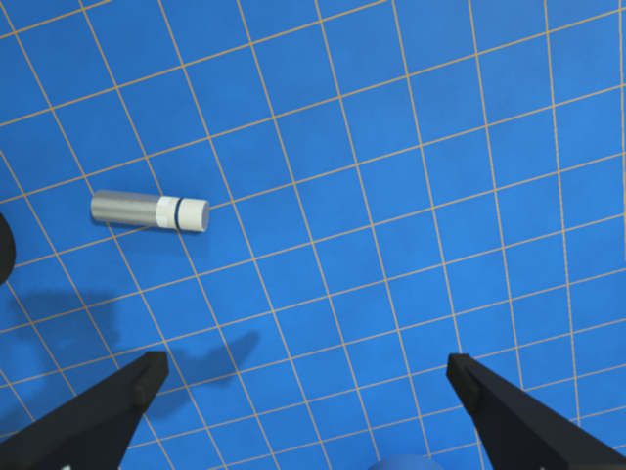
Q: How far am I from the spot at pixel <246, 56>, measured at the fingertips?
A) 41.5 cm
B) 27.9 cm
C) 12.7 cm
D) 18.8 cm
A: D) 18.8 cm
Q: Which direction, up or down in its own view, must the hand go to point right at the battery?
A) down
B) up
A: B) up
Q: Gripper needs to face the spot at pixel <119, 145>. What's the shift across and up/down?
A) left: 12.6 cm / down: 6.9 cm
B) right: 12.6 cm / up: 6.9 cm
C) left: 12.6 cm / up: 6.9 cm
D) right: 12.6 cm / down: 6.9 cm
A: C) left: 12.6 cm / up: 6.9 cm
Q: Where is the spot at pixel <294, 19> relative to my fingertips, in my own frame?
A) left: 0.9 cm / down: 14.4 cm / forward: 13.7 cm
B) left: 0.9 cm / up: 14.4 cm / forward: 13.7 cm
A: B) left: 0.9 cm / up: 14.4 cm / forward: 13.7 cm
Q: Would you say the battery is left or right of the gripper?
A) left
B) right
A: A) left
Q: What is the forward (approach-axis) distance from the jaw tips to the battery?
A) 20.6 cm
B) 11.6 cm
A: B) 11.6 cm
